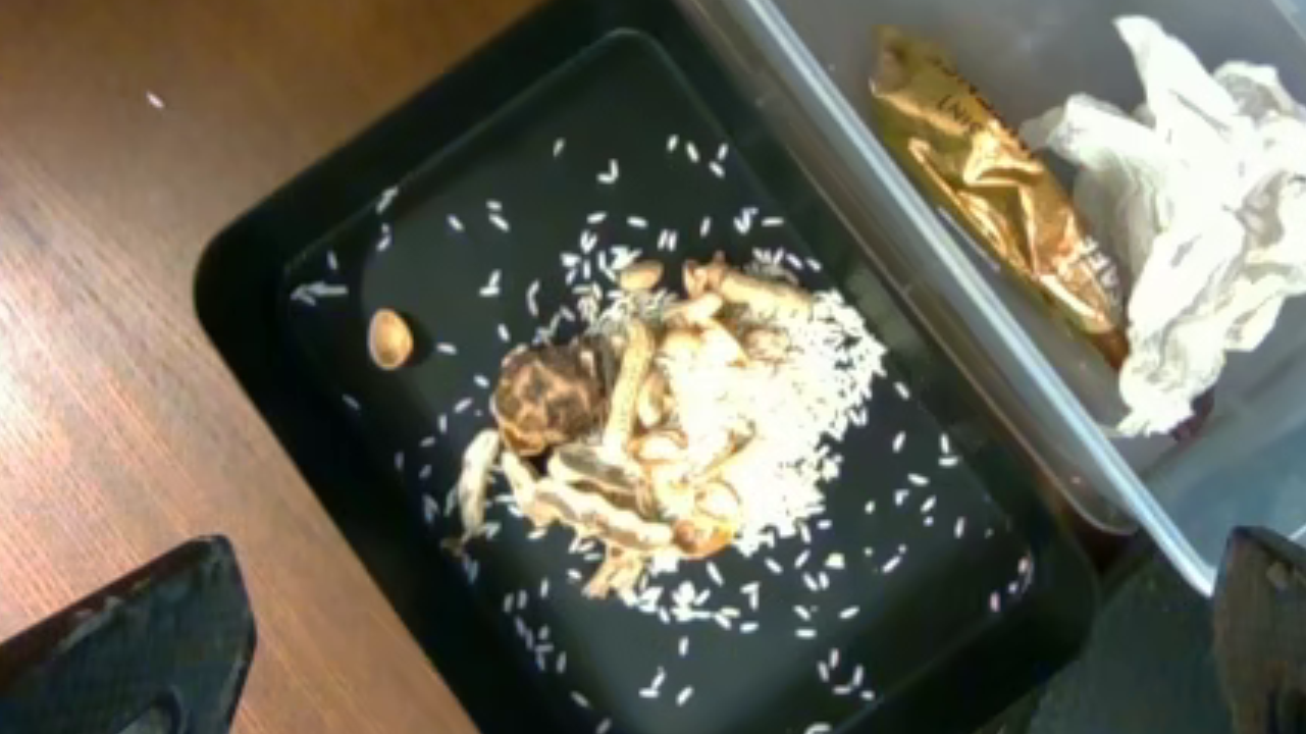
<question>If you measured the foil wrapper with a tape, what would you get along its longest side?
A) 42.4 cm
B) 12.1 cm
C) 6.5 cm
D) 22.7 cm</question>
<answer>B)</answer>
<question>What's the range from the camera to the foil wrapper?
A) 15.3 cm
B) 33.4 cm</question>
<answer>B)</answer>
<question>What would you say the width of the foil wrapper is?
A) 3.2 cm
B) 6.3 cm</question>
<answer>A)</answer>
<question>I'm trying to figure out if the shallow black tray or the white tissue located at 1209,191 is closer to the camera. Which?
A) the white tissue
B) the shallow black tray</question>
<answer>A)</answer>
